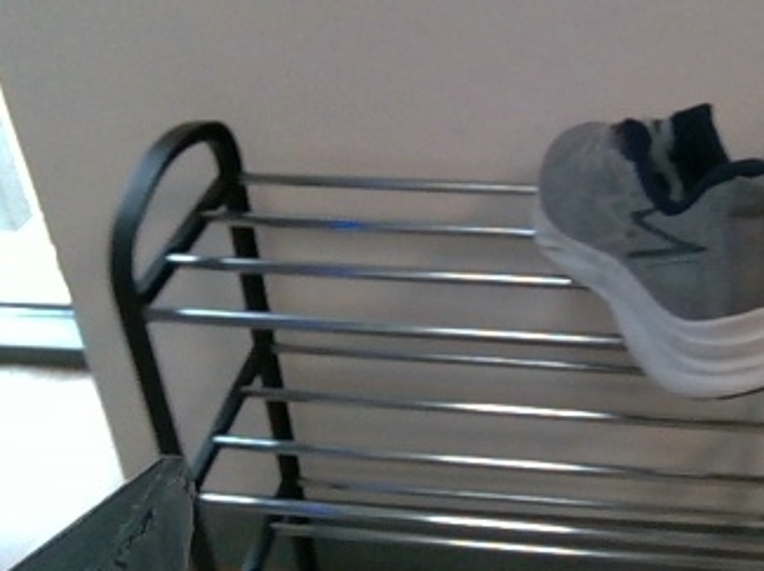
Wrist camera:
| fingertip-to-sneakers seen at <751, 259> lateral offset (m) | 0.100 right |
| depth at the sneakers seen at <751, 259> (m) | 0.416 |
